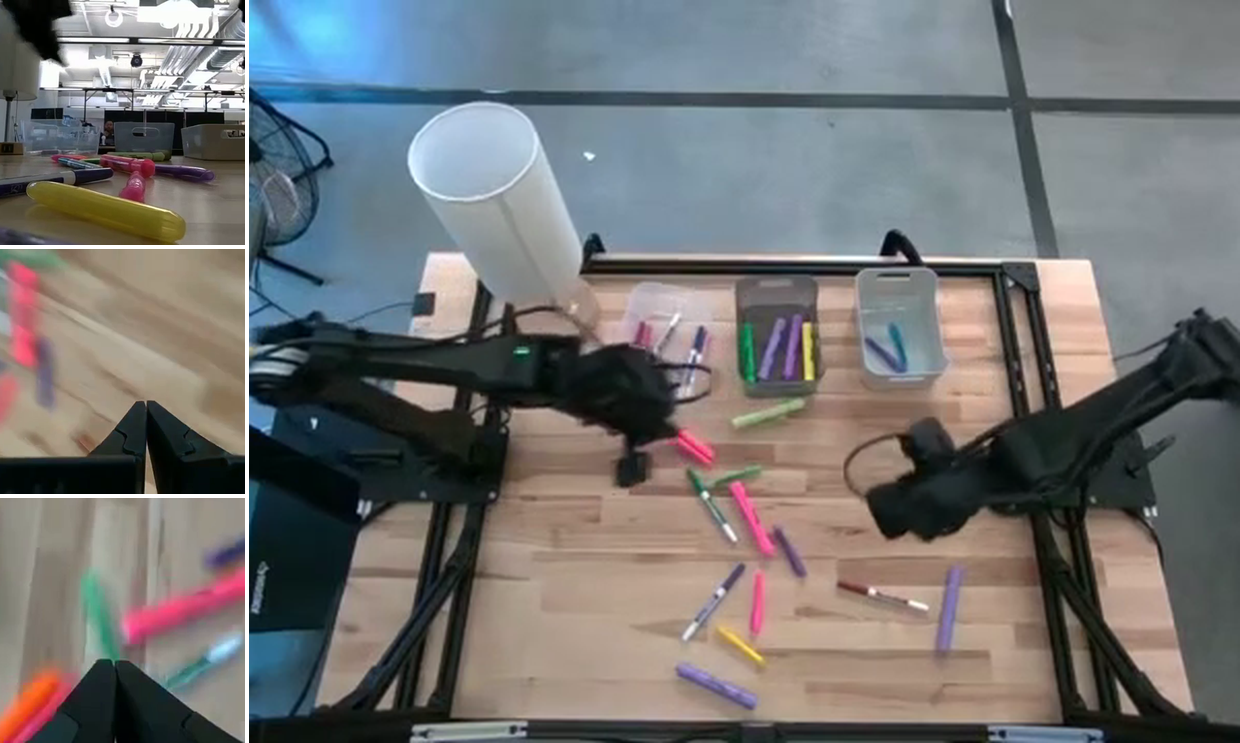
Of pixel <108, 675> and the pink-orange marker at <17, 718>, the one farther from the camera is the pink-orange marker at <17, 718>.
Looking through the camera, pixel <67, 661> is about 27 cm away.
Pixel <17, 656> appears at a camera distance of 27 cm.
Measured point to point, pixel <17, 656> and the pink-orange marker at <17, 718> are 4 cm apart.
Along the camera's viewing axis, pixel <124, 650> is 28 cm out.
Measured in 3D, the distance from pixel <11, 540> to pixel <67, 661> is 10 cm.
